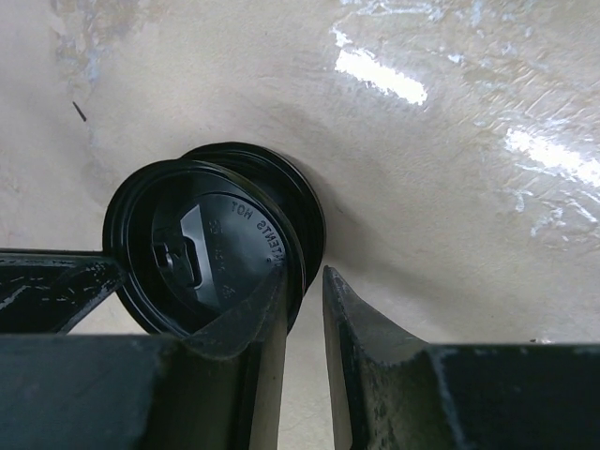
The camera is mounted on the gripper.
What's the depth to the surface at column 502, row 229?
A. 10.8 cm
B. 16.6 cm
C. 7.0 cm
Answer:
B. 16.6 cm
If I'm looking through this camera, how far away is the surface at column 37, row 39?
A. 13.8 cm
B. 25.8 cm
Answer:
B. 25.8 cm
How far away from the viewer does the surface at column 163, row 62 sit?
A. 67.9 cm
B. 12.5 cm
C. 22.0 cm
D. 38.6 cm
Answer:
C. 22.0 cm
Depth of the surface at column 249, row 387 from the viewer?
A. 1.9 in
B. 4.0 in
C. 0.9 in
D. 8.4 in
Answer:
A. 1.9 in
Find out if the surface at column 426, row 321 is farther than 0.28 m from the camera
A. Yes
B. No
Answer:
B. No
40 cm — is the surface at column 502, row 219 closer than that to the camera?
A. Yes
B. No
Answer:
A. Yes
